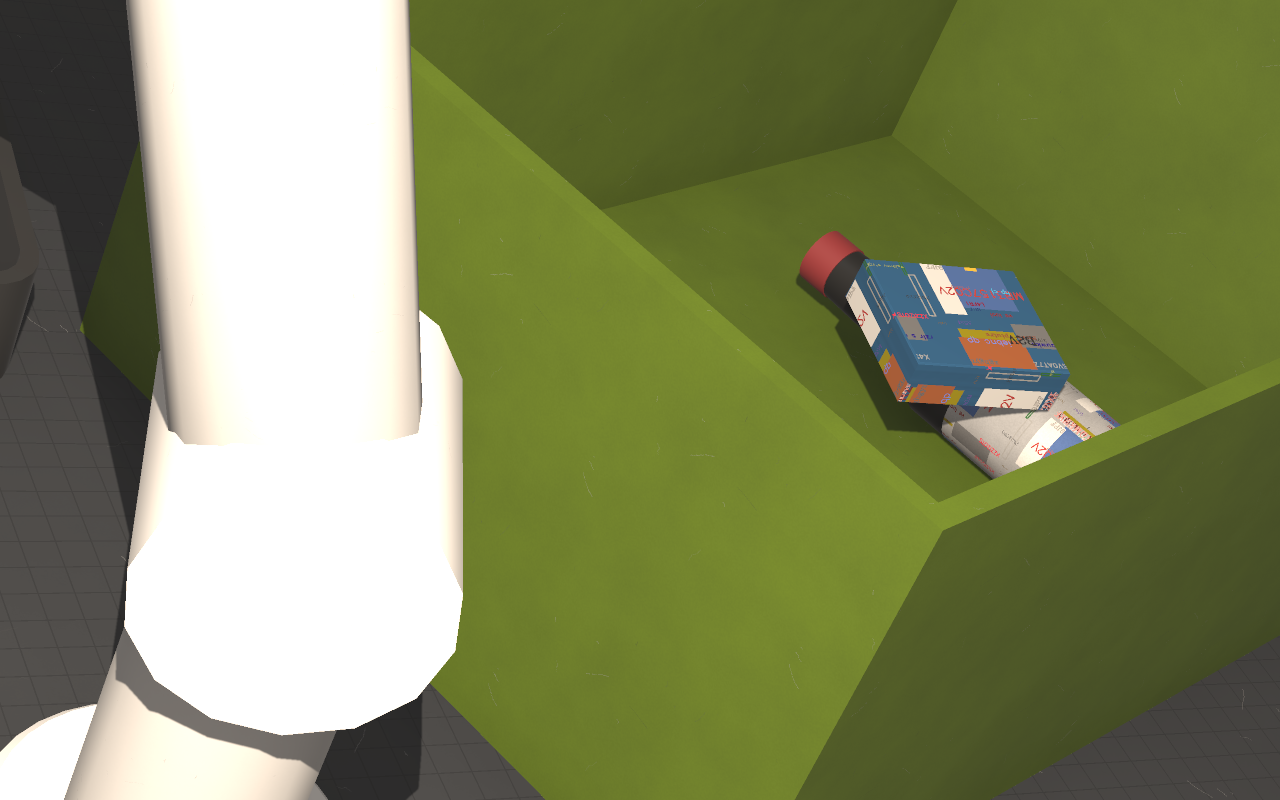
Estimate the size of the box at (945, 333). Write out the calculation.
True size: about 9.2 cm
Edge pixels: (861, 328), (1051, 341)
Size in the image = sqrt((1051 - 861)^2 + (341 - 328)^2) = 190 px
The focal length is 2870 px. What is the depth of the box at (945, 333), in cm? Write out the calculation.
Depth = focal length * true size / size in the image = 2870 * 9.2 / 190 = 139.0 cm
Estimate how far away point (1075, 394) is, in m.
1.391
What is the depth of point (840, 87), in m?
1.590
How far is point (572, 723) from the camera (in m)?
1.103
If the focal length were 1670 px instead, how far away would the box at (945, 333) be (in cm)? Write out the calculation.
Depth = focal length * true size / size in the image = 1670 * 9.2 / 190 = 80.9 cm
